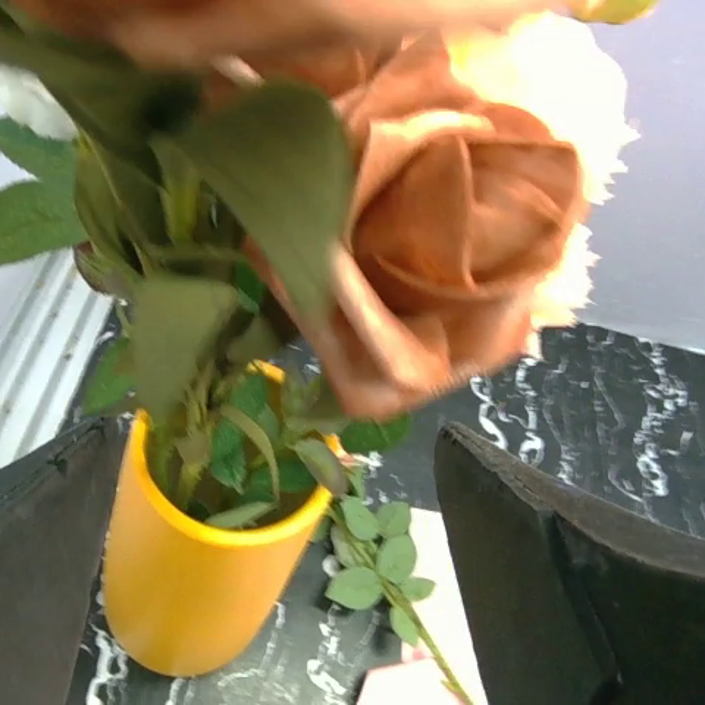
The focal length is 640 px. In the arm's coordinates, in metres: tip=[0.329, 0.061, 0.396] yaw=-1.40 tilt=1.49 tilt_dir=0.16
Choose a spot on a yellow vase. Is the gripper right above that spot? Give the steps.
Yellow vase: at (193, 579)
Going straight down, the gripper lands at: (179, 670)
Error right in the image ≈ -0.007 m, after correcting for the viewing angle (in raw pixels, the point is right of the landing spot)
Error up in the image ≈ 0.009 m
Image right, in the arm's axes = (cos(yaw), sin(yaw)) = (cos(-1.40), sin(-1.40)) = (0.170, -0.985)
Image up, in the arm's axes = (-sin(yaw), cos(yaw)) = (0.985, 0.170)
Move = error right × image right + error up × image up = -0.007 × (0.170, -0.985) + 0.009 × (0.985, 0.170) = (0.008, 0.008) m
Goal = tip + move = (0.329, 0.061) + (0.008, 0.008) = (0.337, 0.069) m
Distance to move = √(0.008² + 0.008²) = 0.011 m
Lined up (within 0.02 m)? 0.011 < 0.02, so yes
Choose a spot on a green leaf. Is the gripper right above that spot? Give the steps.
Green leaf: at (24, 223)
Going straight down, the gripper lands at: (179, 670)
Error right in the image ≈ -0.066 m
Error up in the image ≈ 0.048 m
Image right, in the arm's axes = (cos(yaw), sin(yaw)) = (cos(-1.40), sin(-1.40)) = (0.170, -0.985)
Image up, in the arm's axes = (-sin(yaw), cos(yaw)) = (0.985, 0.170)
Move = error right × image right + error up × image up = -0.066 × (0.170, -0.985) + 0.048 × (0.985, 0.170) = (0.036, 0.073) m
Goal = tip + move = (0.329, 0.061) + (0.036, 0.073) = (0.365, 0.134) m
Distance to move = √(0.036² + 0.073²) = 0.081 m
Lined up (within 0.02 m)? 0.081 ≥ 0.02, so no
